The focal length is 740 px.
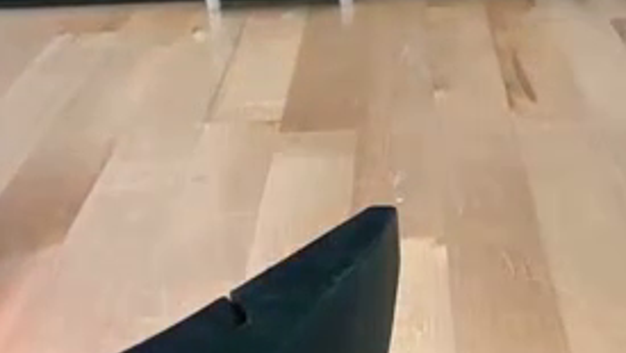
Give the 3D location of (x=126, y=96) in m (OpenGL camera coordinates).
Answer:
(-0.116, 0.053, -0.506)

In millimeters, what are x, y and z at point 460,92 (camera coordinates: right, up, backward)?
(96, 54, -465)

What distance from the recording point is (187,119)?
477mm

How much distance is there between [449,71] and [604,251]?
19.3 centimetres

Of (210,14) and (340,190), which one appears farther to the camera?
(210,14)

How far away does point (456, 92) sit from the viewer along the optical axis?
466mm

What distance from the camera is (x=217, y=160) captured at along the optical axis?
43.6 cm

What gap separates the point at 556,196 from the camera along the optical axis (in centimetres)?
37.1

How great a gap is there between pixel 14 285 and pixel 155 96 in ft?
0.55

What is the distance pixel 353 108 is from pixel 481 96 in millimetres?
81

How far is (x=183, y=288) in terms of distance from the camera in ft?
1.17

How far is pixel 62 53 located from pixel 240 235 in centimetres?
26.3

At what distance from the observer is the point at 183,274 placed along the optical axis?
364 millimetres

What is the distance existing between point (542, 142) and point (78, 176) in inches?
10.20

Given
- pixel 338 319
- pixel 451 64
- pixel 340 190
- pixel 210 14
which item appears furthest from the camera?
pixel 210 14

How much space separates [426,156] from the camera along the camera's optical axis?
0.41m

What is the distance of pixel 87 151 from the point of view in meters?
0.46

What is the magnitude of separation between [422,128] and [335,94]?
70 millimetres

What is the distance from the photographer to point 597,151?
15.70 inches

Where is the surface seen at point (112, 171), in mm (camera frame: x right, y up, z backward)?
(-107, 4, -440)

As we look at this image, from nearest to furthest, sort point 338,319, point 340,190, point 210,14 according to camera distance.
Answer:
point 338,319
point 340,190
point 210,14

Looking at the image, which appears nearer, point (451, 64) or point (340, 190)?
point (340, 190)
